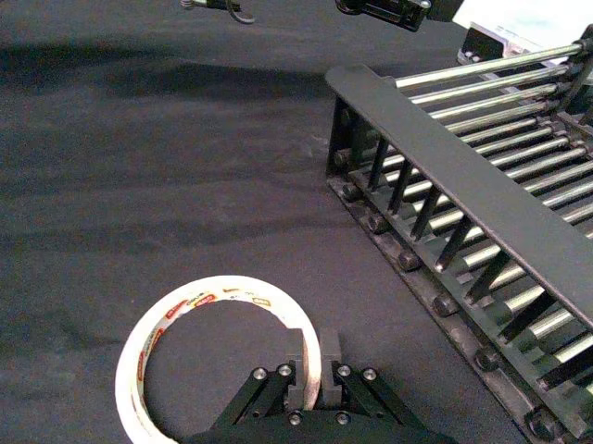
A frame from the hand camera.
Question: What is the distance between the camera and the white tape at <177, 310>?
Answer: It's 0.188m away.

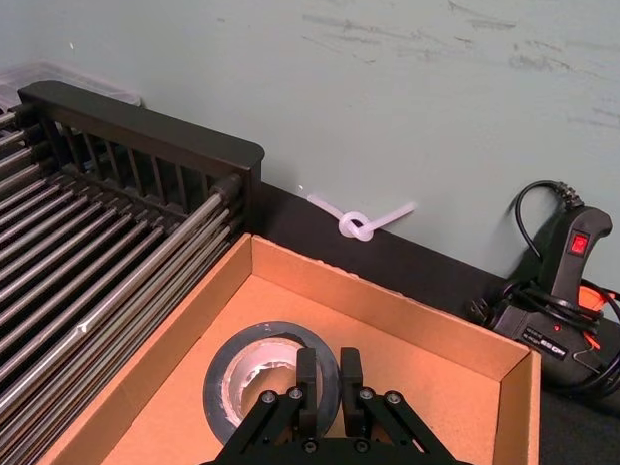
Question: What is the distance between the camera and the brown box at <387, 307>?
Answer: It's 0.261m away.

